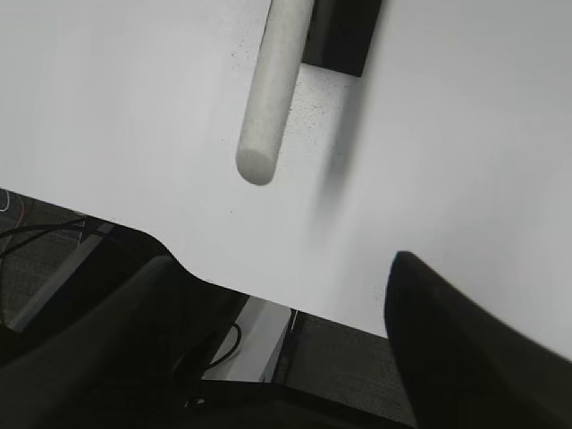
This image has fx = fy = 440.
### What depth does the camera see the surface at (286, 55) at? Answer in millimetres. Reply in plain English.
The surface at (286, 55) sits 192 millimetres from the camera.

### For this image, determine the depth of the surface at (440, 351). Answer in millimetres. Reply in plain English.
From the viewpoint of this photo, the surface at (440, 351) is 86 millimetres away.

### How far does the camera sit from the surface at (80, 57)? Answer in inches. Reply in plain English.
The camera sees the surface at (80, 57) at a depth of 13.8 inches.

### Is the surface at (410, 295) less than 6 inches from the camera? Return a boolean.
True

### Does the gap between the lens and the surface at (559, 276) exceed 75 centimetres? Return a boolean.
False

